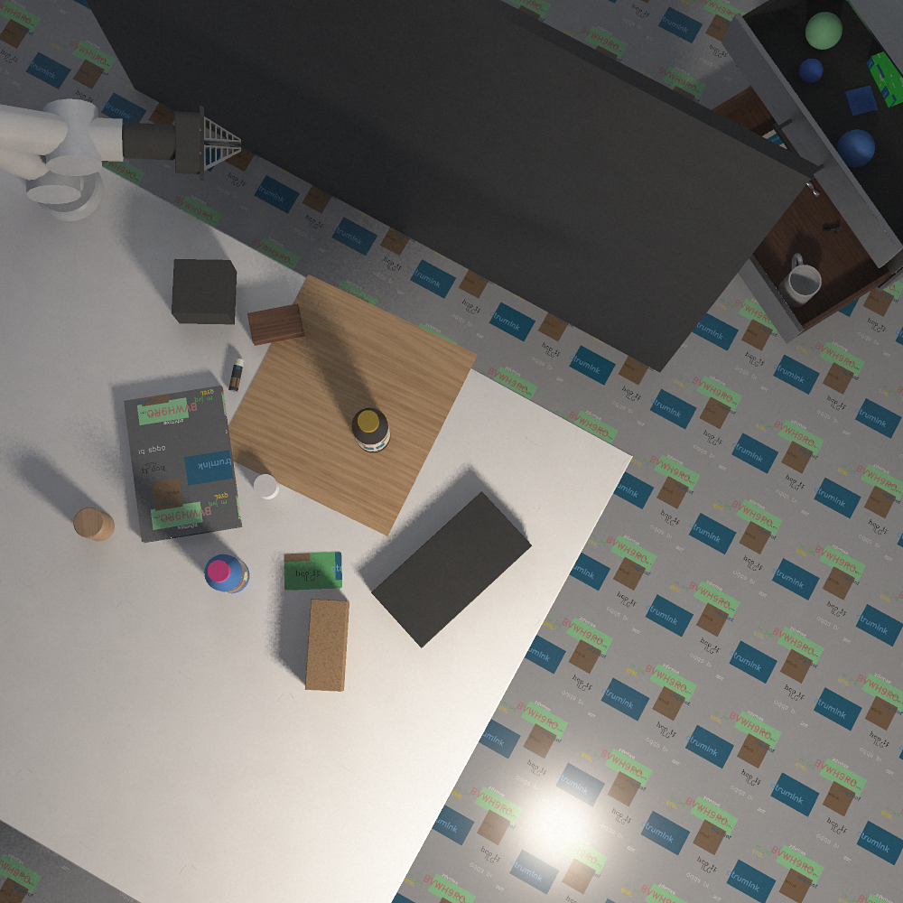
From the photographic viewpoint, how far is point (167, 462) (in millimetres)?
1909

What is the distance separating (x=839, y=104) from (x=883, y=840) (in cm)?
146.8

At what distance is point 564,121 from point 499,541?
61.7 cm

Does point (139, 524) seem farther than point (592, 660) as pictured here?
No

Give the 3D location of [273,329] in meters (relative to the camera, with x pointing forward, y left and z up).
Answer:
(1.931, 0.270, 0.185)

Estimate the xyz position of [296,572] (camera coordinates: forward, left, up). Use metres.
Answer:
(1.899, 0.231, -0.181)

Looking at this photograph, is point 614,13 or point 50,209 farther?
point 614,13

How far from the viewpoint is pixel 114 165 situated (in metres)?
2.82

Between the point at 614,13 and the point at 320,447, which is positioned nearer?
the point at 320,447

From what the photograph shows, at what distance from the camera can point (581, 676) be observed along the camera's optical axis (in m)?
2.66

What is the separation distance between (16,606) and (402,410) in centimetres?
64.2

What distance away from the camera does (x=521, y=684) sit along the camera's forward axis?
8.707 feet

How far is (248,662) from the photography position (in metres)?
1.88

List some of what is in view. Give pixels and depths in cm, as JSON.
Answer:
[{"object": "battery", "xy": [236, 375], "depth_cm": 193.1}, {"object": "bottle", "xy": [371, 430], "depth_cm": 180.0}]

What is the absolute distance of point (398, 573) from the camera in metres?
1.87

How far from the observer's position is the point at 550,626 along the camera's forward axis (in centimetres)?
267.3

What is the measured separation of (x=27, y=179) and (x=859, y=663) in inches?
73.78

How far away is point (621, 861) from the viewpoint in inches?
102.37
